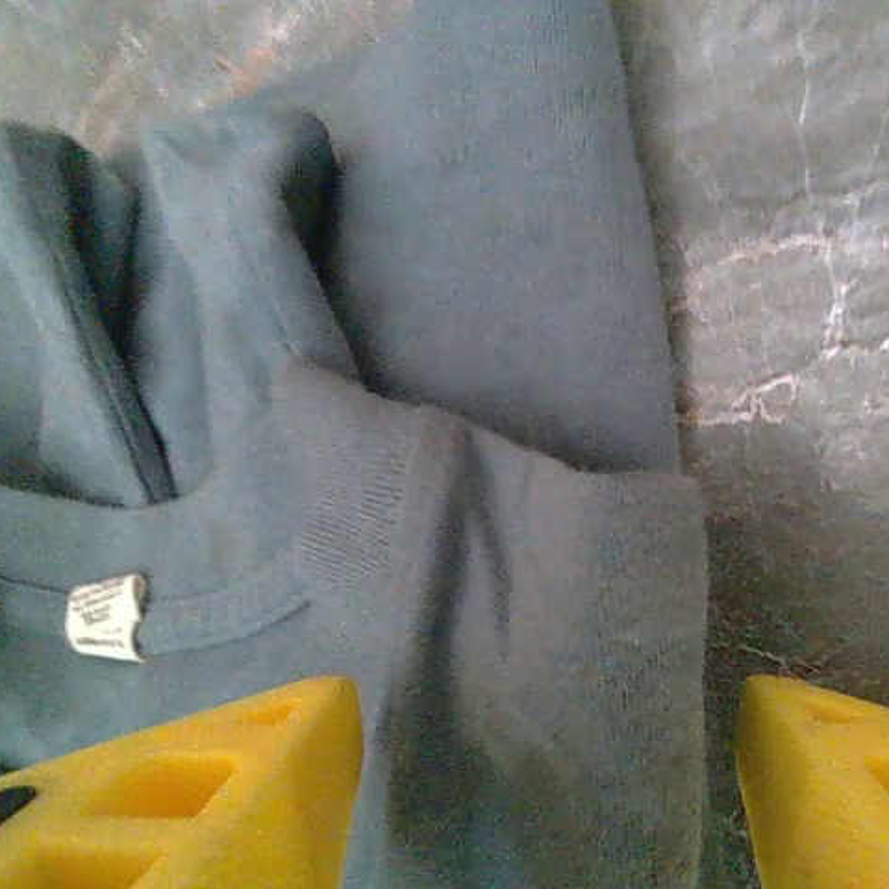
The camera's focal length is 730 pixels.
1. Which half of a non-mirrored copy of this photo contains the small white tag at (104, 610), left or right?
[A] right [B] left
[B] left
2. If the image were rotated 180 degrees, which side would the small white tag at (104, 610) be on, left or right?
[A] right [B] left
[A] right
